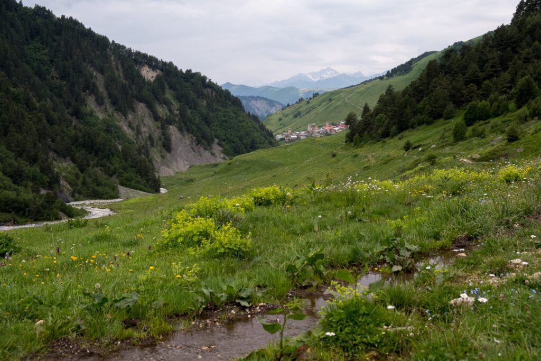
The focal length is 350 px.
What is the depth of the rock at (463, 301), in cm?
447.3
